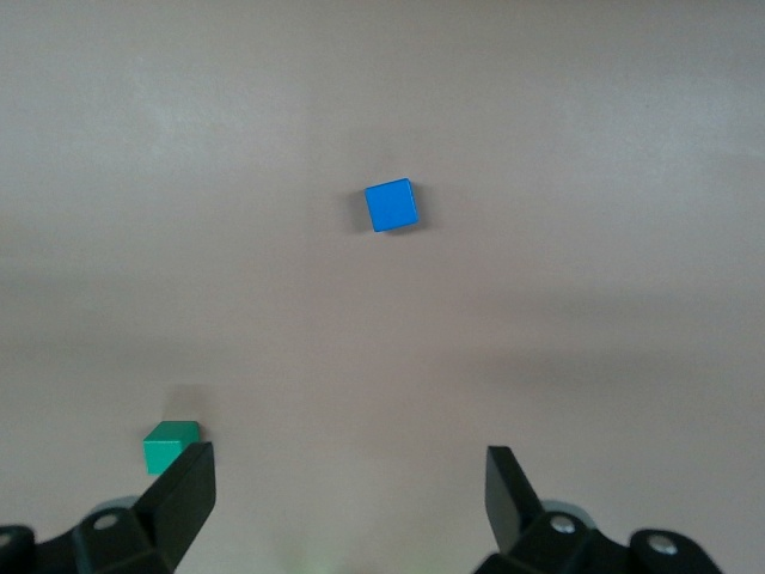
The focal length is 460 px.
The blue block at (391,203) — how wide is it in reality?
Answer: 4.9 centimetres
